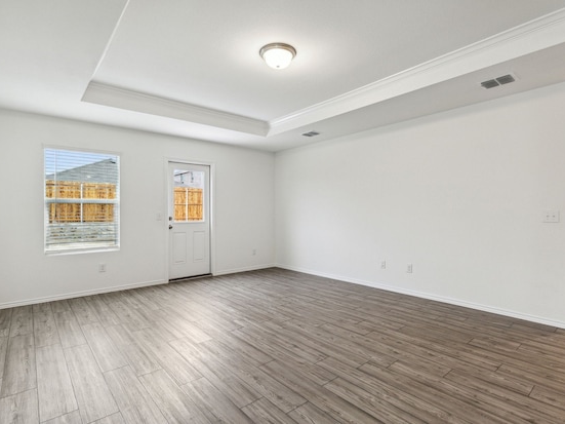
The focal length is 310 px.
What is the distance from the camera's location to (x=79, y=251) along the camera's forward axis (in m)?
4.65

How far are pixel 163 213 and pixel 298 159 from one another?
286cm

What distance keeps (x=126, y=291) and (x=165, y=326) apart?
6.29ft

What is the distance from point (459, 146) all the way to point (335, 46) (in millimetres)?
2253

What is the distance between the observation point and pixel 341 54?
312 centimetres

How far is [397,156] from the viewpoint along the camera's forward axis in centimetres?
476

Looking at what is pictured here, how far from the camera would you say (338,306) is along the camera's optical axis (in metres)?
4.09

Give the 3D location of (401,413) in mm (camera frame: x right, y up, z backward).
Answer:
(741, -1253, -1918)

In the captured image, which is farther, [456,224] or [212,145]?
[212,145]

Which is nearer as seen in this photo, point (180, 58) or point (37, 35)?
point (37, 35)

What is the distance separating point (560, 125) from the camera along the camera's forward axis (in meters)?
3.28

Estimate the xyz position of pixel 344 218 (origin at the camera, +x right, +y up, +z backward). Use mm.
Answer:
(1109, -112, -5549)

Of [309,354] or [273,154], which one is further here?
[273,154]

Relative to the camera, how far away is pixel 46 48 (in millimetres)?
2596

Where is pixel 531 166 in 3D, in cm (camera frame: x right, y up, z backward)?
(282, 51, -347)

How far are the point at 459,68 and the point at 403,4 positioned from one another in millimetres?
1133

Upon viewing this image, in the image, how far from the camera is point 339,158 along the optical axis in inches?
221

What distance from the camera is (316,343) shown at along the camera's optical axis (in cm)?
295

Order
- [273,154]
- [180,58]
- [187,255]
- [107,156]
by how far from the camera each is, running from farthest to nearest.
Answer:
1. [273,154]
2. [187,255]
3. [107,156]
4. [180,58]

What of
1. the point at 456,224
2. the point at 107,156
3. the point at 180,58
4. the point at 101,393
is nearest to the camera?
the point at 101,393

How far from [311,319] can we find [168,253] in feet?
10.2

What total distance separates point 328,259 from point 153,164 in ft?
11.7

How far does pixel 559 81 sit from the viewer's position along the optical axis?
325 cm
